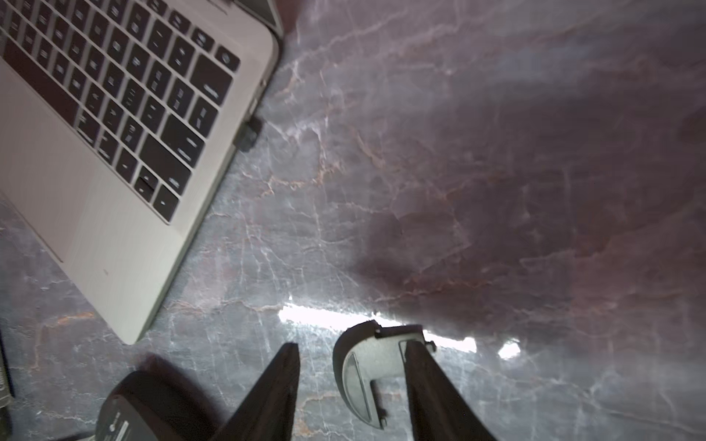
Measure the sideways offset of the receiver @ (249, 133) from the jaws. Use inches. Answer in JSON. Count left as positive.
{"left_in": 2.1}
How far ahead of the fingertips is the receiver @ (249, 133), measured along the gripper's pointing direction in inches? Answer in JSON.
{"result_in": 2.9}
